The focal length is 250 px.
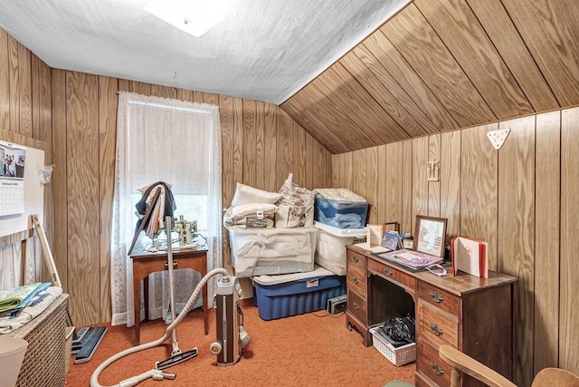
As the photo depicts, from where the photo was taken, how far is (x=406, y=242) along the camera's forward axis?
84.6 inches

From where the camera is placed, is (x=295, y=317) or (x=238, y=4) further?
(x=295, y=317)

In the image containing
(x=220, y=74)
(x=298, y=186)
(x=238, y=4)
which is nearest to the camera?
(x=238, y=4)

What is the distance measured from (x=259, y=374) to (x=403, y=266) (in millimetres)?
1236

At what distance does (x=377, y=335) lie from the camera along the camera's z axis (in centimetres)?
197

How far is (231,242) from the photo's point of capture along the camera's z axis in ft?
9.02

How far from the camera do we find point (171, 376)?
1.69m

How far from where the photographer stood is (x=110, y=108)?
93.6 inches

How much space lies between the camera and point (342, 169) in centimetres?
321

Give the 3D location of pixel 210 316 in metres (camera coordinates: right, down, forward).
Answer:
(-0.79, 1.23, 2.53)

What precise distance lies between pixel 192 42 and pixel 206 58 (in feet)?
0.75

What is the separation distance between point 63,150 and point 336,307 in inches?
115

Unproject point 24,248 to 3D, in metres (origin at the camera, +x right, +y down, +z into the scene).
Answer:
(-1.92, 0.40, 1.83)

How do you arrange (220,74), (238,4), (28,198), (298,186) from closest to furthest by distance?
(238,4), (28,198), (220,74), (298,186)

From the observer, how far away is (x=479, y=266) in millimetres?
1549

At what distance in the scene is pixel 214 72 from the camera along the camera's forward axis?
2.24 m

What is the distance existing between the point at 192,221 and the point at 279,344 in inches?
53.4

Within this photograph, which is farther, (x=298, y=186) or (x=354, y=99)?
(x=298, y=186)

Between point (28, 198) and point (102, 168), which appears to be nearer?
point (28, 198)

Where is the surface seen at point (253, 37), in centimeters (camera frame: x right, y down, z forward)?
(-24, -106, 172)

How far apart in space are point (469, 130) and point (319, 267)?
1854 mm

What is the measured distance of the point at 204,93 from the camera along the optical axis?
2.72m

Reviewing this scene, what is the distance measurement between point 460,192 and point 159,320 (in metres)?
2.89
